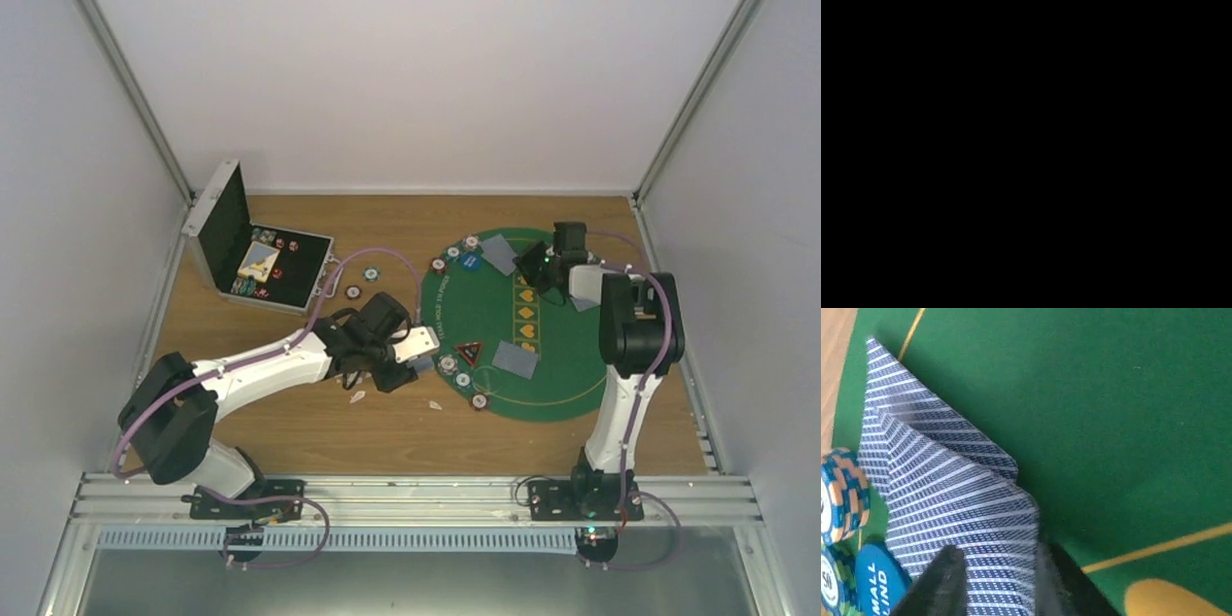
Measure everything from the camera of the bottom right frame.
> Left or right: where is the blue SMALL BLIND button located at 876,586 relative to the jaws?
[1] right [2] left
2
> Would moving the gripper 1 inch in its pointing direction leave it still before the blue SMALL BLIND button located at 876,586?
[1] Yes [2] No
1
